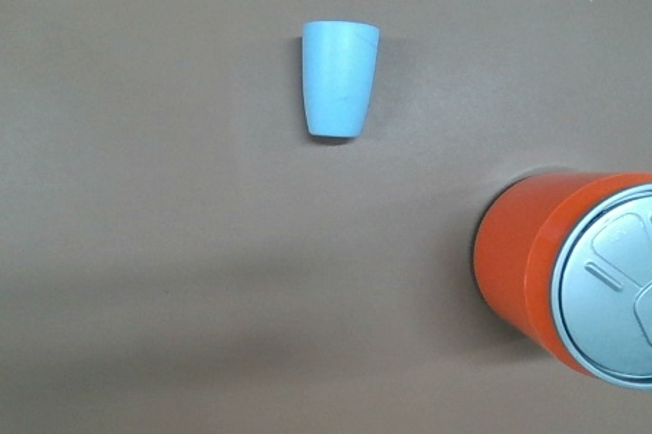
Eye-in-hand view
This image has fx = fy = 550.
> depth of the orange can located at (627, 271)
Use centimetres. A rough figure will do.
42cm
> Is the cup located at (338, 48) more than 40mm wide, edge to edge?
Yes
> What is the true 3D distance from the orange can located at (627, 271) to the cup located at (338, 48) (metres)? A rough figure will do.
0.32m
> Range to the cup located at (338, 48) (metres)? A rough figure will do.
0.52m
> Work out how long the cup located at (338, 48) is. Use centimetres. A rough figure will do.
11cm
